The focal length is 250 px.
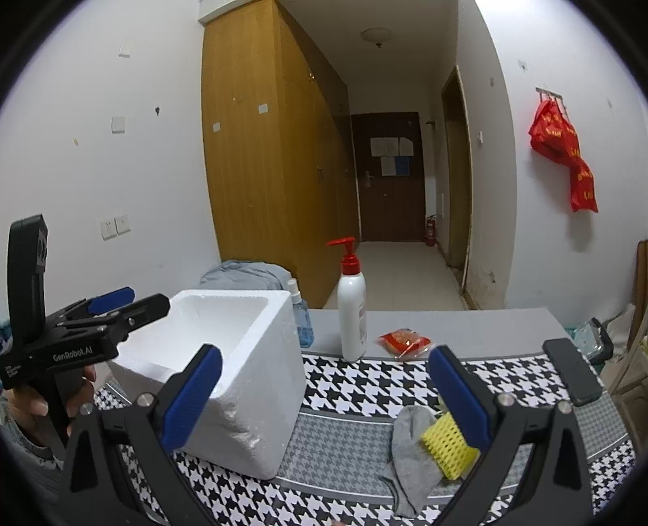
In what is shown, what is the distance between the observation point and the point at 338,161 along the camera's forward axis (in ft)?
8.369

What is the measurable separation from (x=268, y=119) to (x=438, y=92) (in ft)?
7.348

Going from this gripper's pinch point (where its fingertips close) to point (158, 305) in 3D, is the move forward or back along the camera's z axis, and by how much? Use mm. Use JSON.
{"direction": "forward", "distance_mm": 24}

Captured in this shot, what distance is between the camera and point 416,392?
312 mm

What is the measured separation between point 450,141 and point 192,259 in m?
2.639

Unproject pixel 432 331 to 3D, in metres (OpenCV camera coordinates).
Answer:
(0.207, 0.109, 0.439)

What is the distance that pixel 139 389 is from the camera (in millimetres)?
174

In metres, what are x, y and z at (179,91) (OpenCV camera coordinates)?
(-0.926, -1.172, 1.040)

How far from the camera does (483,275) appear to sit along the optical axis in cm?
151.9

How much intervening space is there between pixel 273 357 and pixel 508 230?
1.394 meters

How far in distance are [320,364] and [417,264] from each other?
8.834 ft

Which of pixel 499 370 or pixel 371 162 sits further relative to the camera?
pixel 371 162

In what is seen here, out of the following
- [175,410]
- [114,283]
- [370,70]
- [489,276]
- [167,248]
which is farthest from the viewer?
[370,70]

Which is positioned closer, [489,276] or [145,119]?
[145,119]

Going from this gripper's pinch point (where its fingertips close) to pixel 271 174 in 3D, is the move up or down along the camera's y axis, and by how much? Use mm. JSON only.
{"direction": "up", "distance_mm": 628}

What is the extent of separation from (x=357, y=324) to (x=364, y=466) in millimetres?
209

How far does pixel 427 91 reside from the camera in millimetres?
2616

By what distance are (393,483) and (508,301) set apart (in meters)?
1.354

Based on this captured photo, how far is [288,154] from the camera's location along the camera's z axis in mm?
1374

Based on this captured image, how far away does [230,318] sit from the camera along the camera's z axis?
312 mm

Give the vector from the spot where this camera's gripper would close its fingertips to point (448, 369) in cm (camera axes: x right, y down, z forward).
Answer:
(4.9, 0.2, -4.2)

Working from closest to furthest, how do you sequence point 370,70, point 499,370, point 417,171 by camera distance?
1. point 499,370
2. point 370,70
3. point 417,171

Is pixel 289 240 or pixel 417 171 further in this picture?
pixel 417 171

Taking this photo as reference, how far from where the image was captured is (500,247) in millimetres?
1200

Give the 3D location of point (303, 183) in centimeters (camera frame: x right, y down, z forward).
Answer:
(-14.9, -62.8, 162.2)

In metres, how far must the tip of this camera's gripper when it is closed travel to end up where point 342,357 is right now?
0.302

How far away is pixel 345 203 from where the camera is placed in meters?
2.885
